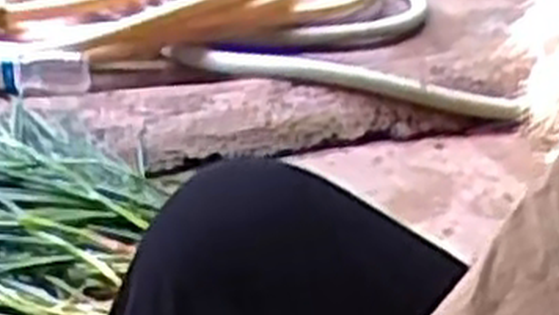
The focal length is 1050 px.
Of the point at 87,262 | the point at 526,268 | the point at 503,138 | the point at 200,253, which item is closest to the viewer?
the point at 526,268

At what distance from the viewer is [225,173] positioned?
20.06 inches

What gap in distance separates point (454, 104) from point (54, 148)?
1.933ft

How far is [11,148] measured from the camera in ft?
3.87

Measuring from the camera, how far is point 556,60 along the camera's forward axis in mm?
1517

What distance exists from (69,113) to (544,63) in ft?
2.24

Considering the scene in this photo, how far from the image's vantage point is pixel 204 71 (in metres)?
1.58

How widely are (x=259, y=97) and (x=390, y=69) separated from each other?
226 millimetres

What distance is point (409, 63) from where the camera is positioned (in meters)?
1.65

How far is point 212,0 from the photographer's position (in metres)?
1.62

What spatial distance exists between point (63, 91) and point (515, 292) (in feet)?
4.19

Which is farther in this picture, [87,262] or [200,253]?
[87,262]

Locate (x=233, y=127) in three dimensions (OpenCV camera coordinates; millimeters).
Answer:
(-65, -42, 1468)

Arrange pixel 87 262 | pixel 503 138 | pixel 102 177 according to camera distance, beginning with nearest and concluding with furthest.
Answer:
pixel 87 262 < pixel 102 177 < pixel 503 138

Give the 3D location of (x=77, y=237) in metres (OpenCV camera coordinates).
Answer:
(-0.206, 0.082, 1.068)

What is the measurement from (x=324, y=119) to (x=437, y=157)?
0.550 feet

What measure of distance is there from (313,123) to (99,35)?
38.8cm

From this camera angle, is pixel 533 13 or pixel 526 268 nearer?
pixel 526 268

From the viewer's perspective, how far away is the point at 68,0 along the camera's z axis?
1.70 meters

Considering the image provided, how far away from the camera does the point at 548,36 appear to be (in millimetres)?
1530

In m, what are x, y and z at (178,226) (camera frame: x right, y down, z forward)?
(-0.050, 0.034, 0.514)

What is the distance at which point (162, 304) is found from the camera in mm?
527
